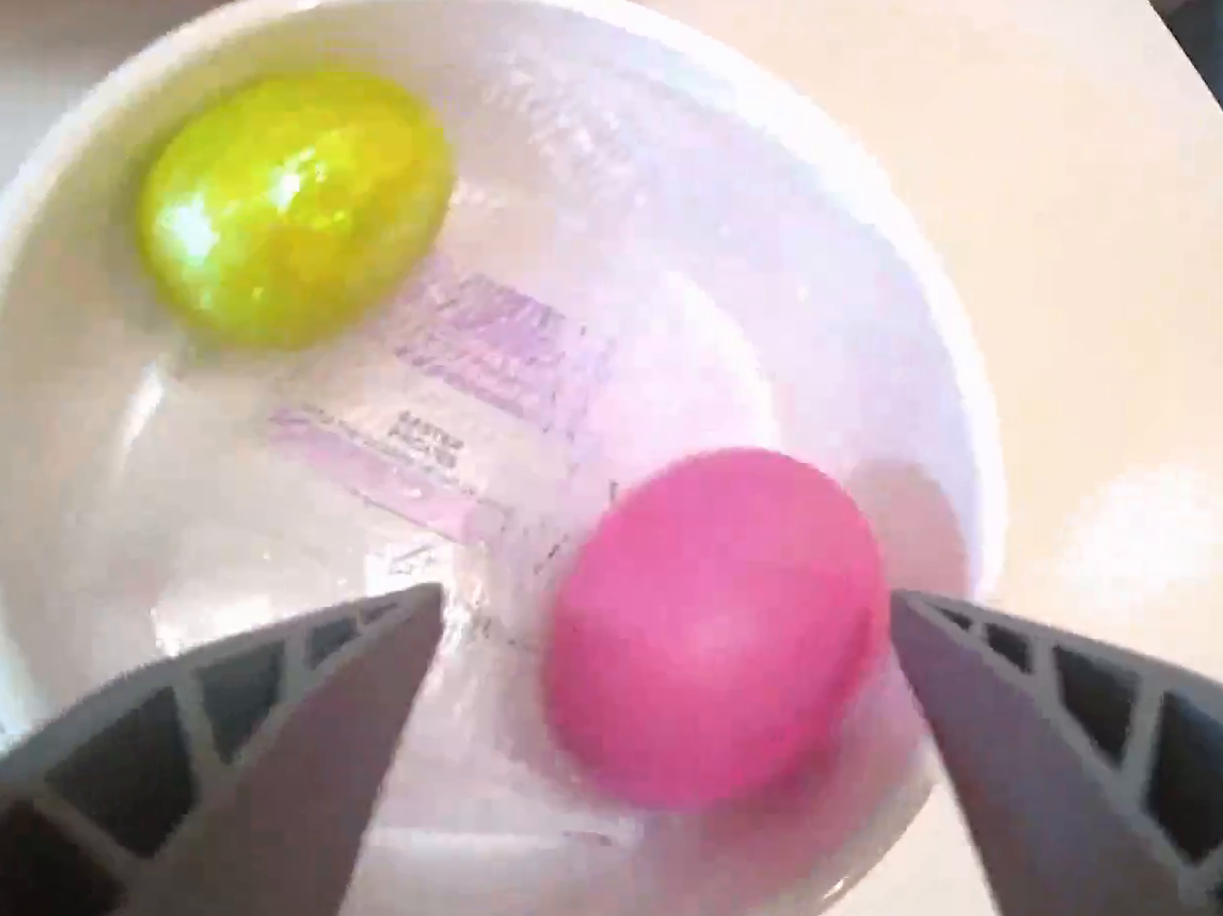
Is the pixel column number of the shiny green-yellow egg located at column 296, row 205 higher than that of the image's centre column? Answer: no
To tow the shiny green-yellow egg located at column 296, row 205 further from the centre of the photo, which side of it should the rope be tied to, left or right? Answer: left
